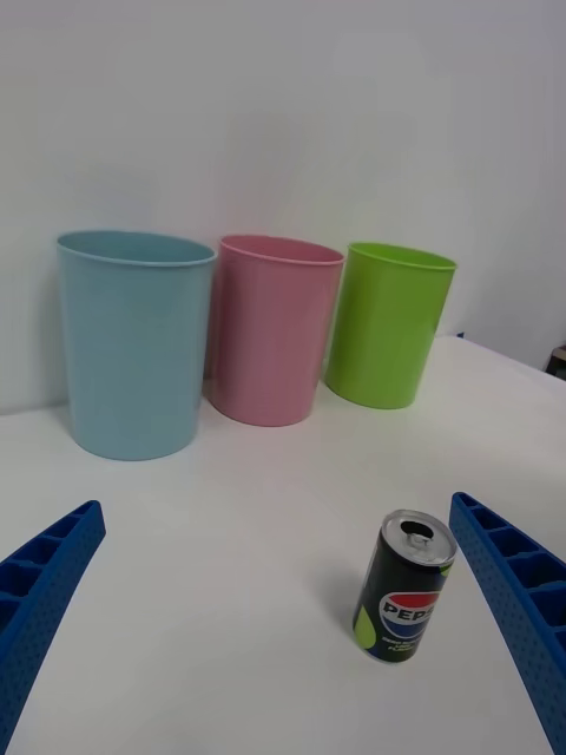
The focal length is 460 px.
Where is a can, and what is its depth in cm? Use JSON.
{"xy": [409, 564], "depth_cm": 30.2}
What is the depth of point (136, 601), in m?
0.362
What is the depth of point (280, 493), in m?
0.501
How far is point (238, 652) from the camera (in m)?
0.335
